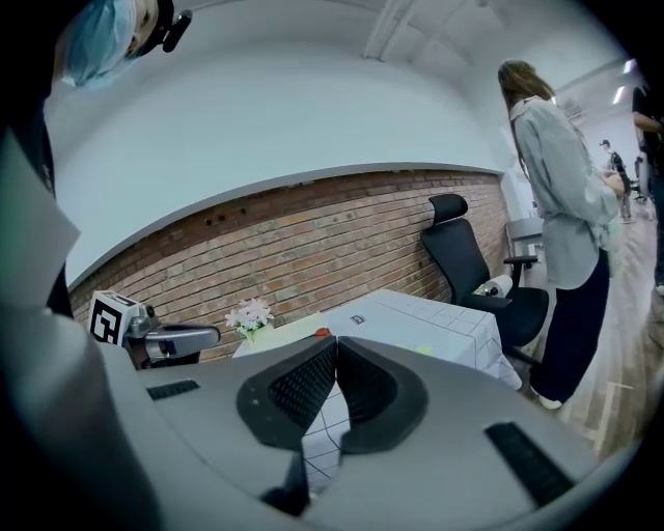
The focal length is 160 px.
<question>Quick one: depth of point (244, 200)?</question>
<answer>Depth: 0.726 meters.</answer>
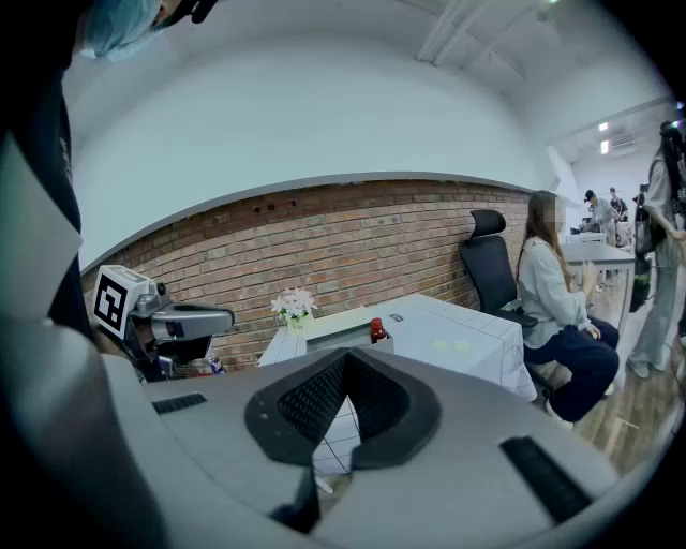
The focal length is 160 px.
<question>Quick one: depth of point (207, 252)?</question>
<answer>Depth: 0.733 meters.</answer>
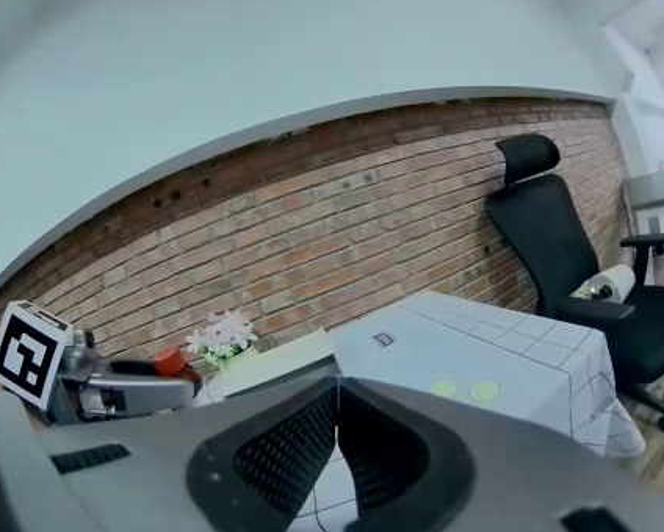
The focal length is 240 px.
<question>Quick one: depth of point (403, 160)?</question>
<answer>Depth: 0.830 meters.</answer>
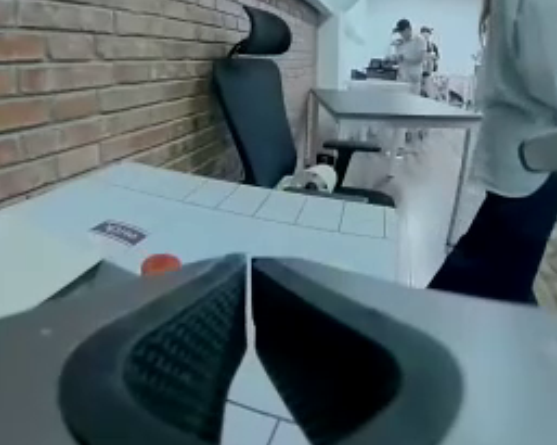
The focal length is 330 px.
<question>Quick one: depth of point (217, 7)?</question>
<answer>Depth: 0.955 meters.</answer>
